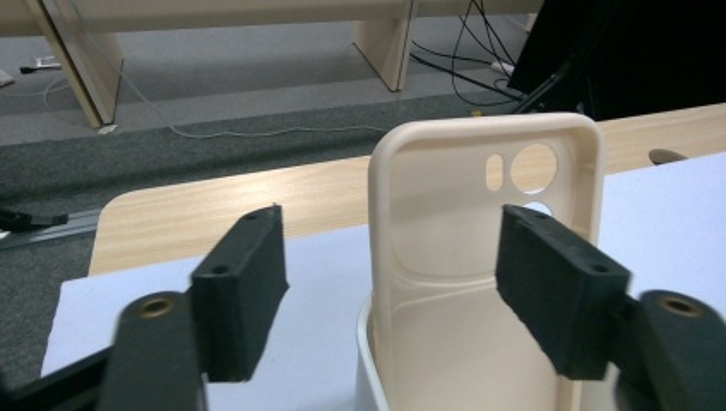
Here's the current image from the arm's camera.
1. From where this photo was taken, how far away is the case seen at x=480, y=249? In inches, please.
4.7 in.
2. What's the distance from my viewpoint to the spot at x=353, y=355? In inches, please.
8.1 in.
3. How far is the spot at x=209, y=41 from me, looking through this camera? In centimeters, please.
187.1 cm.
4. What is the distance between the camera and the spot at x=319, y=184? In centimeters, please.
32.7 cm.
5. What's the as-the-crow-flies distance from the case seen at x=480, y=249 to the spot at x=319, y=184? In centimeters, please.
22.4 cm.
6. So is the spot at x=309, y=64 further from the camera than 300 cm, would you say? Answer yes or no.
No.
